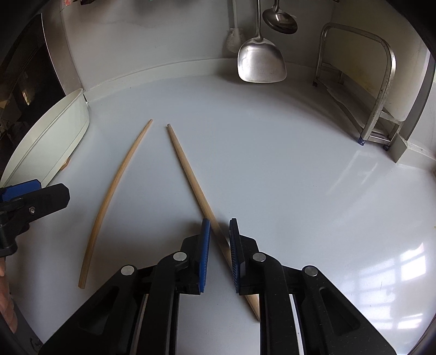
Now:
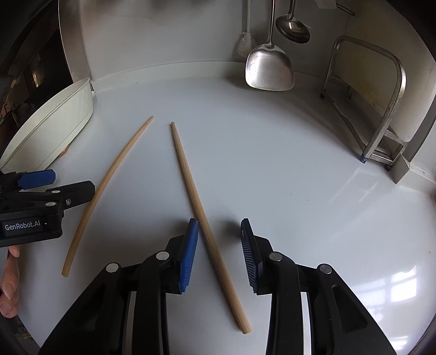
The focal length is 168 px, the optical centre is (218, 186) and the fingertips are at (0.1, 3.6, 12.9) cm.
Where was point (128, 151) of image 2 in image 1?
[132, 156]
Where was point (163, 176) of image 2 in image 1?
[168, 179]
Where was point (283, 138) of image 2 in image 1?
[282, 129]
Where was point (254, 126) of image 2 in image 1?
[252, 120]
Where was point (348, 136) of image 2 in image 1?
[345, 120]
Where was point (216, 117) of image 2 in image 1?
[214, 114]
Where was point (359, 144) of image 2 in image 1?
[356, 128]
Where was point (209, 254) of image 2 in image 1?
[222, 253]
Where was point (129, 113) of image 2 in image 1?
[126, 119]
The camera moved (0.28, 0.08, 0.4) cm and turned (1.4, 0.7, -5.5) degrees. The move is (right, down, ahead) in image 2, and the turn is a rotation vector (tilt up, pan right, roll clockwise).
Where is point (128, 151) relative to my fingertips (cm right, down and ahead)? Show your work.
In image 1: (132, 156)
Lens distortion: too large to triangulate
Depth by eye ≈ 18.3 cm
Right of the camera ≈ -11.1 cm
Down from the camera ≈ -4.3 cm
From the fingertips = (right, down, depth) - fingertips = (-11.1, -4.3, 18.3) - (0.1, 3.6, 12.9) = (-11.2, -7.9, 5.4) cm
Between the fingers? no
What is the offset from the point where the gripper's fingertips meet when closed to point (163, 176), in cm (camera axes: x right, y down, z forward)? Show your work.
In image 1: (168, 179)
Lens distortion: small
Corrected for the turn = (168, 179) rotated by (-1.4, -0.7, 5.5) degrees = (167, 178)
Disparity in x = 167 - 163 = 4 px, too small to triangulate
Depth by eye ≈ 15.9 cm
Right of the camera ≈ -5.5 cm
Down from the camera ≈ -0.9 cm
From the fingertips = (right, down, depth) - fingertips = (-5.5, -0.9, 15.9) - (0.1, 3.6, 12.9) = (-5.6, -4.5, 3.0) cm
Between the fingers? no
